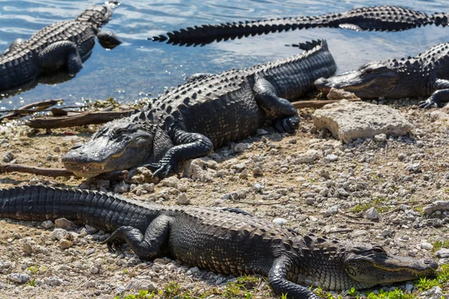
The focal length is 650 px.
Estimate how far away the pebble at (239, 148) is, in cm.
790.0
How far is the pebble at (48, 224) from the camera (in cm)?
573.8
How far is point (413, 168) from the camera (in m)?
6.375
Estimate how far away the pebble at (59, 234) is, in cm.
548.0
